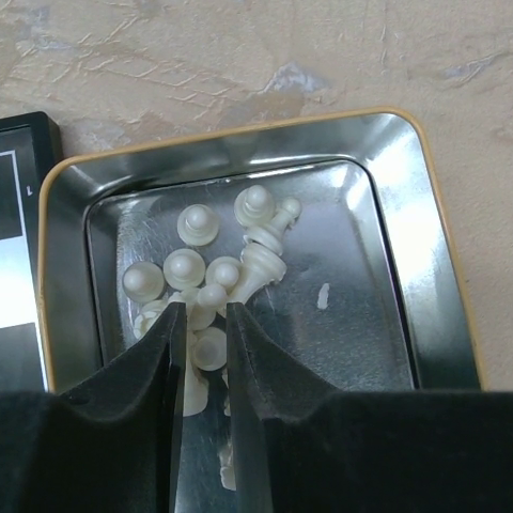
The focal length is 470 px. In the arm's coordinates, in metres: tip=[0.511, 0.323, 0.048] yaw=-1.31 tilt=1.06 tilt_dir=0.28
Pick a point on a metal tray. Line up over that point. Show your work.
Metal tray: at (389, 339)
Where the gripper would land: (207, 314)
Error right in the image: about 0.067 m
Error up in the image: about -0.009 m
Image right, in the arm's axes = (cos(yaw), sin(yaw)) = (cos(-1.31), sin(-1.31)) = (0.258, -0.966)
Image up, in the arm's axes = (-sin(yaw), cos(yaw)) = (0.966, 0.258)
Move = error right * image right + error up * image up = 0.067 * (0.258, -0.966) + (-0.009) * (0.966, 0.258) = (0.009, -0.067) m
New position = tip + move = (0.511, 0.323) + (0.009, -0.067) = (0.520, 0.256) m
Length of the move = sqrt(0.009^2 + (-0.067)^2) = 0.068 m
Already lined up (within 0.02 m)? 0.068 >= 0.02, so no
